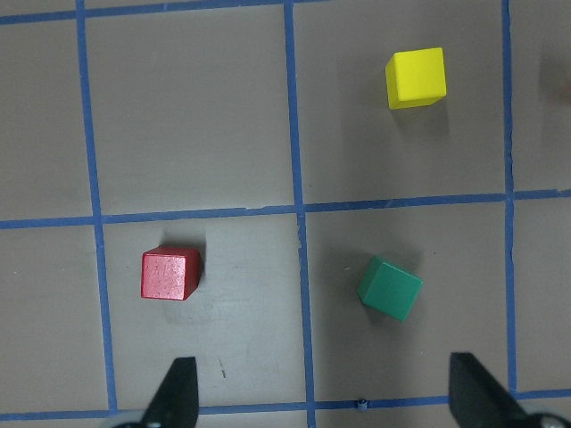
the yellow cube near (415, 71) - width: 59 millimetres.
